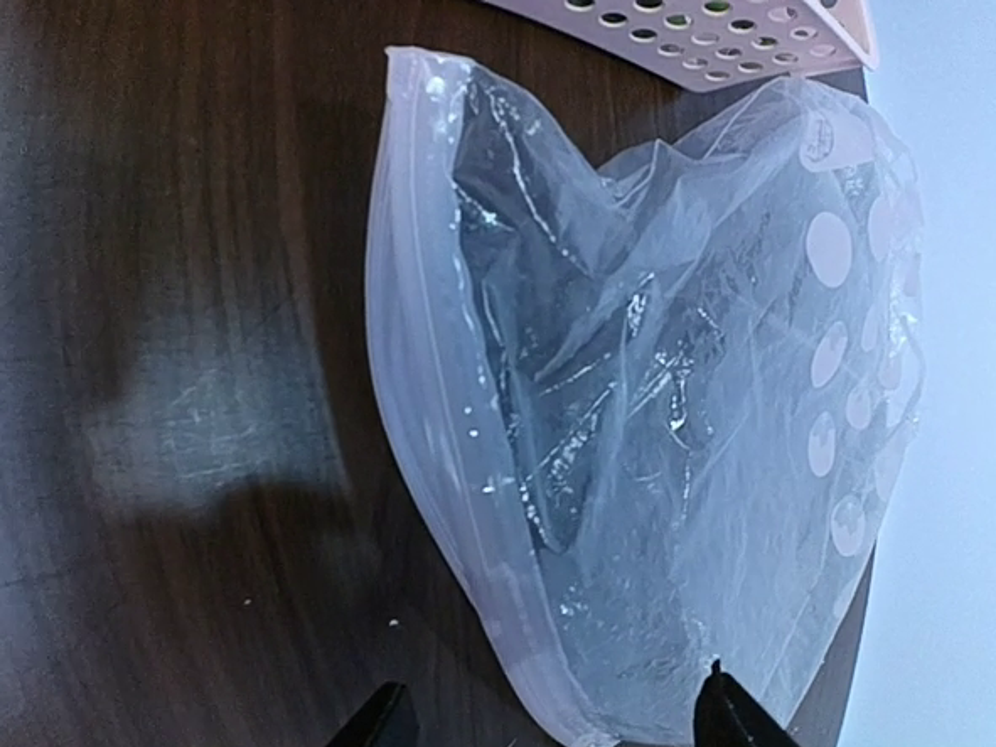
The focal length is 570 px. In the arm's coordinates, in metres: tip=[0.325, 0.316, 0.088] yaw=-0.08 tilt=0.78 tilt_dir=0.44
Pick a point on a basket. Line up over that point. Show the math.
Basket: at (705, 46)
Going straight down, the gripper lands at: (382, 590)
Error right in the image: about 0.099 m
Error up in the image: about 0.174 m
Image right, in the arm's axes = (cos(yaw), sin(yaw)) = (cos(-0.08), sin(-0.08)) = (0.997, -0.080)
Image up, in the arm's axes = (-sin(yaw), cos(yaw)) = (0.080, 0.997)
Move = error right * image right + error up * image up = 0.099 * (0.997, -0.080) + 0.174 * (0.080, 0.997) = (0.113, 0.166) m
Goal = tip + move = (0.325, 0.316) + (0.113, 0.166) = (0.438, 0.482) m
Length of the move = sqrt(0.113^2 + 0.166^2) = 0.201 m
Lined up before the move (within 0.02 m)? 0.201 >= 0.02, so no
